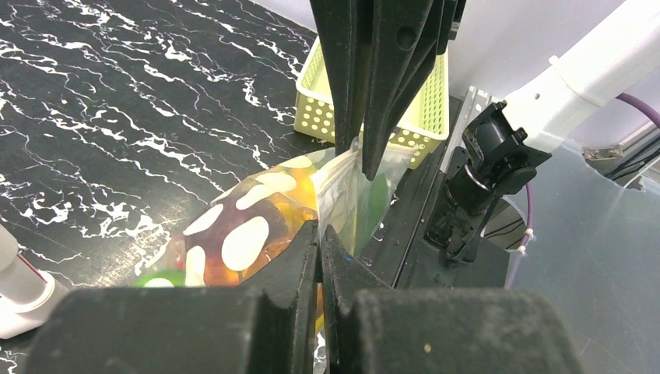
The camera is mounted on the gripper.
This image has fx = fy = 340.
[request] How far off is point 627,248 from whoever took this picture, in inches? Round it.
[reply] 20 in.
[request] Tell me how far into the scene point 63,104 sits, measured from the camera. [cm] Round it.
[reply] 43 cm.
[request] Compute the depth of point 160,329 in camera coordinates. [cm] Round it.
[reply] 3 cm.
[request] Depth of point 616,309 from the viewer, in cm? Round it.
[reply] 44 cm.
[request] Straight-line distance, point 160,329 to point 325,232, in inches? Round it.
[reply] 4 in.
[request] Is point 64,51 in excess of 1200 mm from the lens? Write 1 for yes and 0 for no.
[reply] 0
